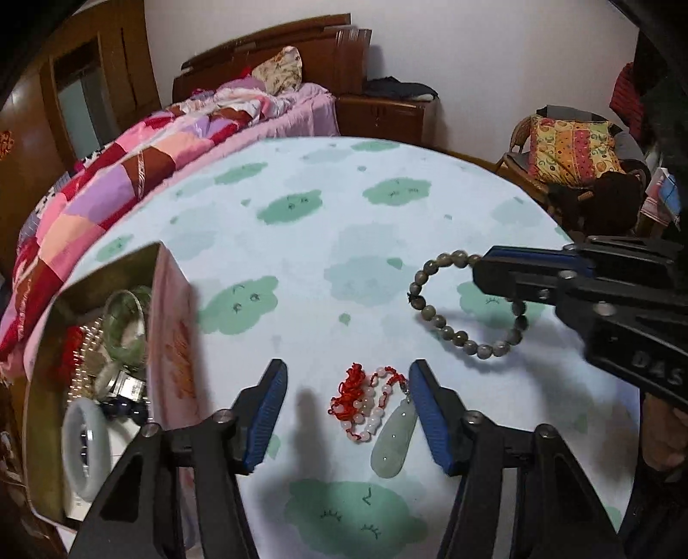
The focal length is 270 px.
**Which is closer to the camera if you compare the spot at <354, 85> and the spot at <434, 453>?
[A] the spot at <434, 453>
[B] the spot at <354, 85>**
A

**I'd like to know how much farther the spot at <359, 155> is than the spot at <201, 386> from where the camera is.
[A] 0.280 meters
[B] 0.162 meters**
B

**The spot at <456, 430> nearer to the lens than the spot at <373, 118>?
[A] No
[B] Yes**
B

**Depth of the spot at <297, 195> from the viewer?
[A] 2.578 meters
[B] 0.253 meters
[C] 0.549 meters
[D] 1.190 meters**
B

